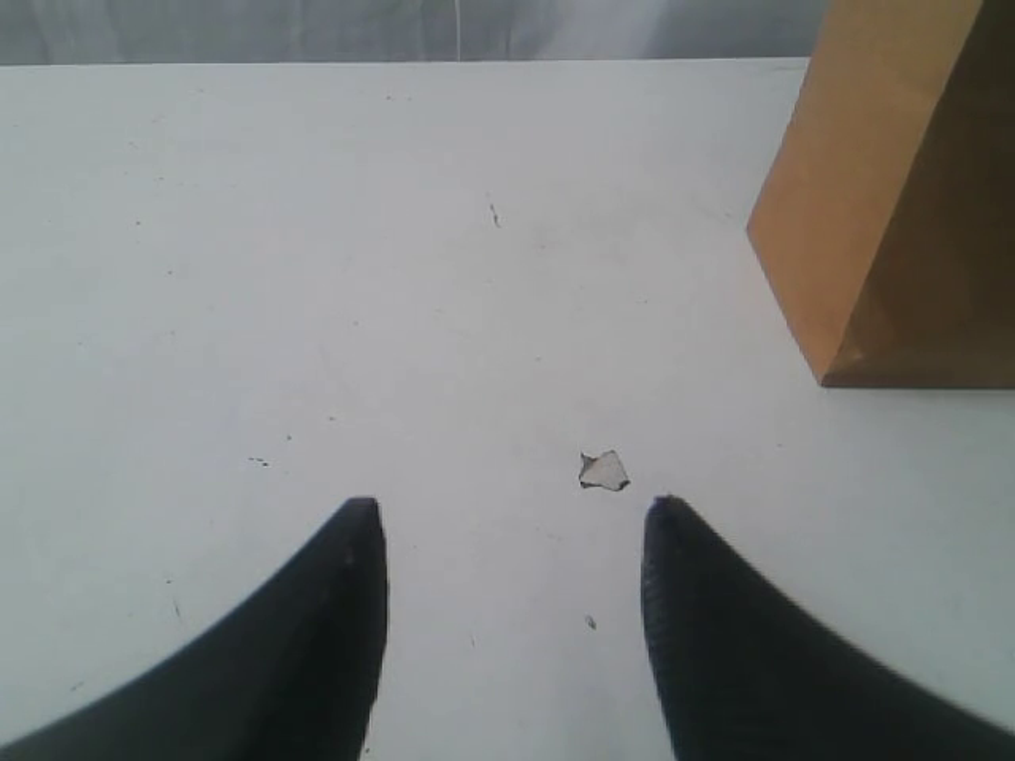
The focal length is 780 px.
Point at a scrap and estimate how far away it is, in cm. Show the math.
Position in the image: (603, 470)
Endpoints: (581, 470), (625, 470)
Apparent size = 625 - 581 = 44 px
True size ≈ 2.0 cm
Depth = focal length × true size / apparent size = 780 × 2.0 / 44 = 35.5 cm
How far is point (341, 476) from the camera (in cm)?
33.2
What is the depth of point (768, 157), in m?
0.586
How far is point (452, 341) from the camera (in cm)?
40.9
